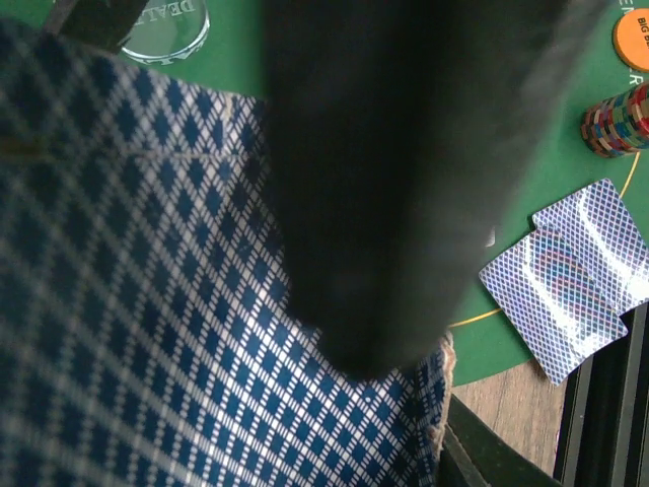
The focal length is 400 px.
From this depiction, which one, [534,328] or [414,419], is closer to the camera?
[414,419]

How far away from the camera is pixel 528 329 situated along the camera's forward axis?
24.3cm

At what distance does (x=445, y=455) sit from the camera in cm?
6.3

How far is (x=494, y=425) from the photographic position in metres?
0.24

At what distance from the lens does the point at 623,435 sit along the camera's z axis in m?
0.25

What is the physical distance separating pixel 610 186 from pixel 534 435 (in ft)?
0.56

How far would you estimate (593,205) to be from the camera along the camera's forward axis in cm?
25.9

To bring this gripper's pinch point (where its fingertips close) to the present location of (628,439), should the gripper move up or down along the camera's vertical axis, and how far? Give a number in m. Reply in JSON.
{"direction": "down", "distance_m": 0.088}

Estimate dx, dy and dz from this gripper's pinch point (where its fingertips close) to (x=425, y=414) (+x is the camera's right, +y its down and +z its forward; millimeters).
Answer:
(12, -12, -42)

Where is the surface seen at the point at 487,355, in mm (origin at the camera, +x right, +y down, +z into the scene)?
(98, 67, 245)

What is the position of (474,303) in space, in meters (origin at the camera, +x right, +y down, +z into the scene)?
(0.091, 0.036, 0.248)

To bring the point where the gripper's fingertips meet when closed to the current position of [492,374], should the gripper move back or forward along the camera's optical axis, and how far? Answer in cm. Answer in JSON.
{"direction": "forward", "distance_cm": 14.9}

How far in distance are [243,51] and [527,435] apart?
299 millimetres

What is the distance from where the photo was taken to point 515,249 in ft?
0.82

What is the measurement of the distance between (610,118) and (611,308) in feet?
0.40

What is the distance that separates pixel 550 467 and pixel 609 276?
12.6 cm

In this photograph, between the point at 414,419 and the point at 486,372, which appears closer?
the point at 414,419

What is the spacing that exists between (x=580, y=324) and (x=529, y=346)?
0.130 ft

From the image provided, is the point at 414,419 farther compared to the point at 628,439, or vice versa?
the point at 628,439

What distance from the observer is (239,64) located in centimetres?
24.8

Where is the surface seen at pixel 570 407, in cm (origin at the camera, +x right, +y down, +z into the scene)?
(15.4, 10.2, 25.1)

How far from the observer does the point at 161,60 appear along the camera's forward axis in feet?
0.79

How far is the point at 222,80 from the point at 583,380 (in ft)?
0.98

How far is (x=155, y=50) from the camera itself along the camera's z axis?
24.0cm

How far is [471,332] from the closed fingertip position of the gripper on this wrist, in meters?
0.17
